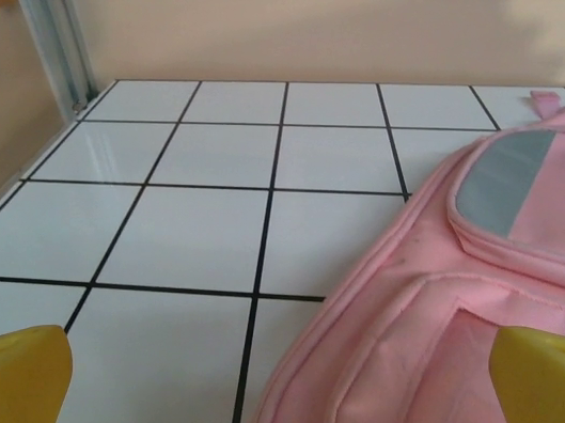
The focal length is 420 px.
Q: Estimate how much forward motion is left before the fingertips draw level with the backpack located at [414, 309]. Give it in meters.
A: approximately 0.057 meters
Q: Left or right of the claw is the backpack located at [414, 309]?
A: right
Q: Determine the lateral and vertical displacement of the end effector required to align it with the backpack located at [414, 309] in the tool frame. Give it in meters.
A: right by 0.053 meters, down by 0.039 meters
